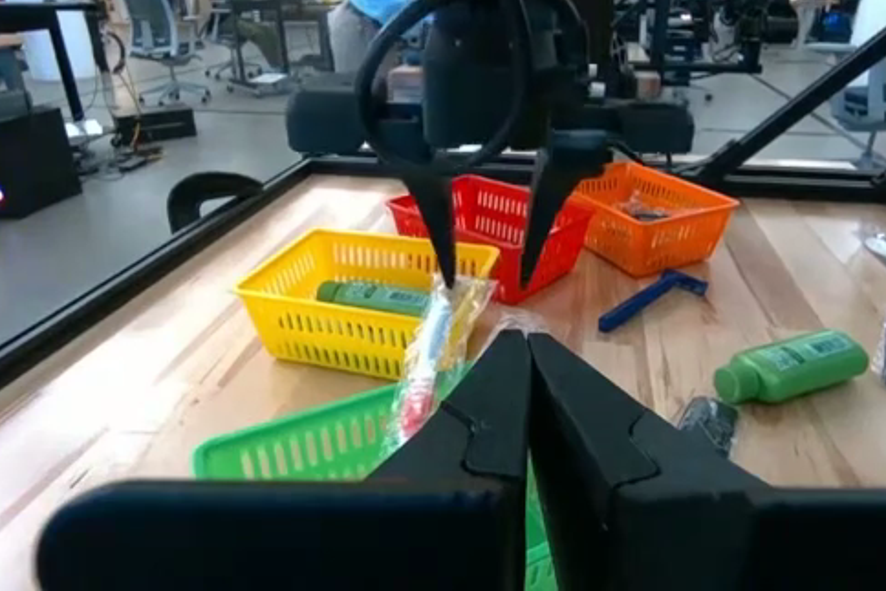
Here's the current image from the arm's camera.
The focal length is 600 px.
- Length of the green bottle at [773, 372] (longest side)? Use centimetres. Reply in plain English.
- At full length, the green bottle at [773, 372] measures close to 9.7 centimeters.
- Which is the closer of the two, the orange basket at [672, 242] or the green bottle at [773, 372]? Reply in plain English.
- In the comparison between the orange basket at [672, 242] and the green bottle at [773, 372], the closer to the camera is the green bottle.
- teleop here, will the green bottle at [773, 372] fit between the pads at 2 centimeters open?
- no
